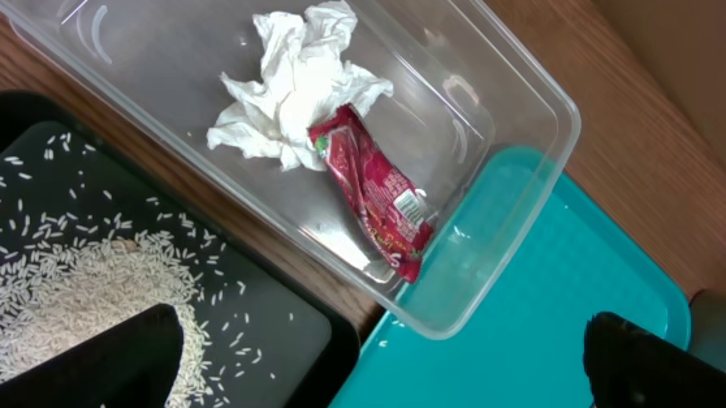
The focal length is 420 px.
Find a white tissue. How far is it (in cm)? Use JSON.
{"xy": [310, 84], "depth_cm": 27.5}
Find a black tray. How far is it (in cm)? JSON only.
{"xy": [310, 346], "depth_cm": 31.7}
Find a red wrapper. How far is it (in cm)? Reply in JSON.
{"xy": [385, 201], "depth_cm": 31.8}
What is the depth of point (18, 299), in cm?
25.6
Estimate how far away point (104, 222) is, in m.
0.274
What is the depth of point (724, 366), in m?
0.407
